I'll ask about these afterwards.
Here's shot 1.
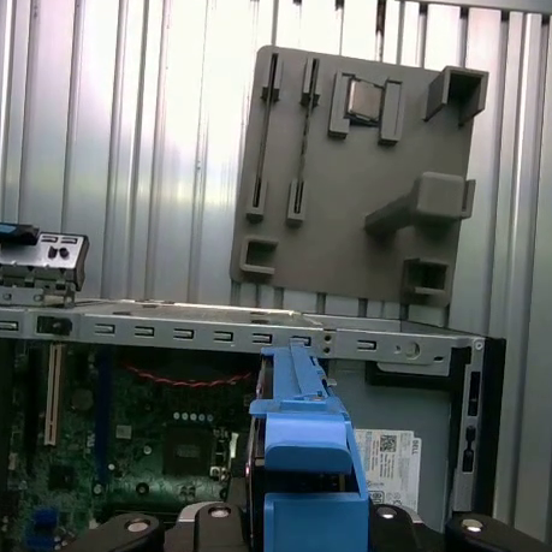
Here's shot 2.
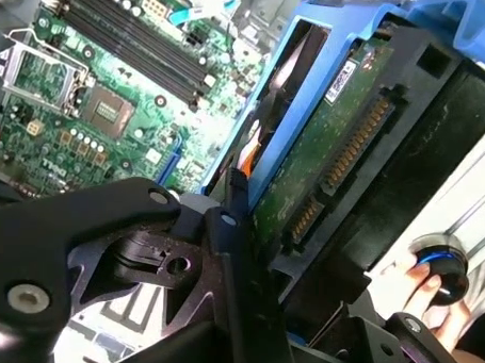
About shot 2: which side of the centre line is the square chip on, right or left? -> left
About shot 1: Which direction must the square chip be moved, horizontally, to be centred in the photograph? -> right
